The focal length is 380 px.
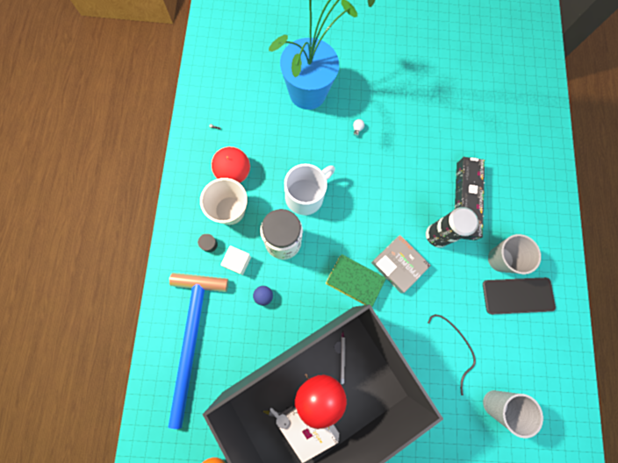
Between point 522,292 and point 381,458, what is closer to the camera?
point 381,458

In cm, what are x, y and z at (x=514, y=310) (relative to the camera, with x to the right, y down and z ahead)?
(42.0, 16.1, 78.5)

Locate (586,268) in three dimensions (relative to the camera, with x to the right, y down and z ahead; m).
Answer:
(1.288, 0.172, 1.780)

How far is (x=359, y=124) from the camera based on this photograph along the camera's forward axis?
84.2 cm

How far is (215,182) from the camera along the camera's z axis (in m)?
0.748

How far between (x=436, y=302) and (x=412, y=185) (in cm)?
25.6

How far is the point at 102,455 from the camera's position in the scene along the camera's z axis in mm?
1536

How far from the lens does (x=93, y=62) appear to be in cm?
189.6

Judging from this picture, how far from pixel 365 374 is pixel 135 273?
1282 millimetres

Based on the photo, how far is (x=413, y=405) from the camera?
26.97 inches

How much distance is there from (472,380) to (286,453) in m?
0.385

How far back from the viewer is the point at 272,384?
741 mm

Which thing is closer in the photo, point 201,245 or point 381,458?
point 381,458

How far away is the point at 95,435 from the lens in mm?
1550

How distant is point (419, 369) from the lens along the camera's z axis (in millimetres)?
761

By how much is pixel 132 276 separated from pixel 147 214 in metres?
0.284

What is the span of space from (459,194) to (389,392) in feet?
1.409

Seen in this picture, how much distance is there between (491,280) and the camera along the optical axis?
0.797 meters

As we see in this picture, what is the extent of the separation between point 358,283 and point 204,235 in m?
0.321

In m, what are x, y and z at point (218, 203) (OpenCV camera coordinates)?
(-0.191, -0.061, 0.808)
